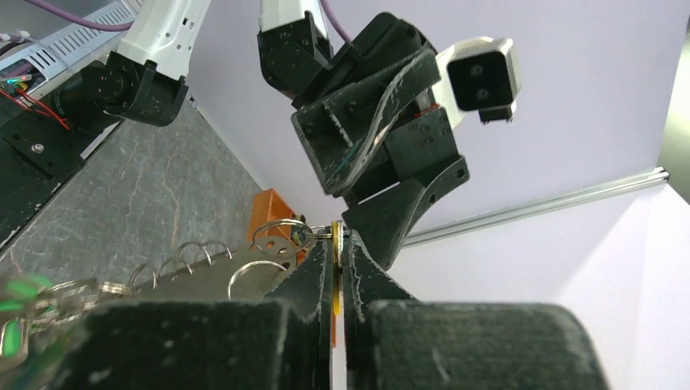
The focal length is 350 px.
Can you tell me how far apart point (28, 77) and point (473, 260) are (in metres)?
0.960

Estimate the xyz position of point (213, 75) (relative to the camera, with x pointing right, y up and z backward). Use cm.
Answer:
(-27.3, 25.5, -73.7)

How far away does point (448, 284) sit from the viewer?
934mm

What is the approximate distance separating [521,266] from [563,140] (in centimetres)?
32.3

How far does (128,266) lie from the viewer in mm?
468

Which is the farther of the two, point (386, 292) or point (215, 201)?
point (215, 201)

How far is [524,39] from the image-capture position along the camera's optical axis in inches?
26.50

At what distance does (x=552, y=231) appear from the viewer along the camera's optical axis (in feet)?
3.010

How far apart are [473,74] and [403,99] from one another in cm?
6.7

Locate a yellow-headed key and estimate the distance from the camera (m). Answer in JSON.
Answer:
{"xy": [336, 244], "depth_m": 0.123}

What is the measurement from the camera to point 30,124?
15.60 inches

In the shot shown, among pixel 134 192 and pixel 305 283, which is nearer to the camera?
pixel 305 283

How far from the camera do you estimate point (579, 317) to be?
0.760m

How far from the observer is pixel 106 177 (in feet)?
1.563

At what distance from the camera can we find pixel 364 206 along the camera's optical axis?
0.805 ft

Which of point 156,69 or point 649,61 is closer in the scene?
point 156,69

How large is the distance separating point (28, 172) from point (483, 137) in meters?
0.817

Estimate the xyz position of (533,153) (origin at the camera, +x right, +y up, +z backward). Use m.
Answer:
(0.464, 0.103, -0.855)
